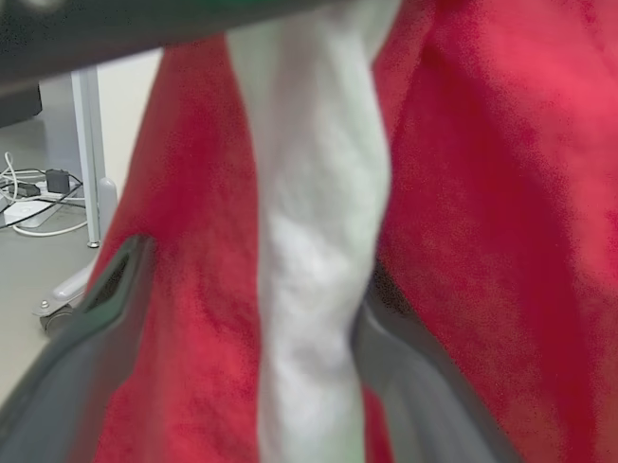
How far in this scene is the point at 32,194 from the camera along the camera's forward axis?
1.214m

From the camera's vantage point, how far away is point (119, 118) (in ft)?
2.515

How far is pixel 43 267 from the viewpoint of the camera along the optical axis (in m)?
0.967

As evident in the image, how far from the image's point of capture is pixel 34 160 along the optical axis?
148.5 centimetres

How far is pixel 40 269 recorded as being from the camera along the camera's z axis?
37.76 inches
